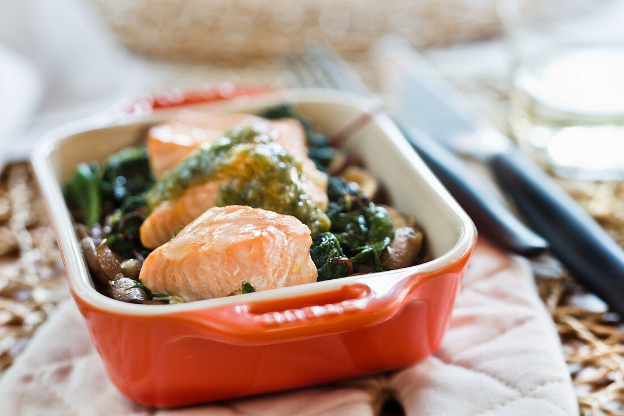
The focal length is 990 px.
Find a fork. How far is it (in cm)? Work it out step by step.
Pixel: (433, 152)
Edge pixels: (302, 51), (542, 252)
Size in the image = sqrt((542 - 302)^2 + (252 - 51)^2) = 313 px
Actual size: about 13.5 cm
Depth = focal length * actual size / size in the image = 990 * 13.5 / 313 = 42.7 cm
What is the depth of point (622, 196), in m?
0.460
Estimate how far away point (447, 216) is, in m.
0.350
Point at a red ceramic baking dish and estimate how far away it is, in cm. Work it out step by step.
Pixel: (275, 315)
Edge pixels: (70, 284), (463, 271)
Size in the image = sqrt((463 - 70)^2 + (284 - 271)^2) = 393 px
Actual size: about 12.9 cm
Depth = focal length * actual size / size in the image = 990 * 12.9 / 393 = 32.5 cm
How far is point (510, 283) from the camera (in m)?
0.386
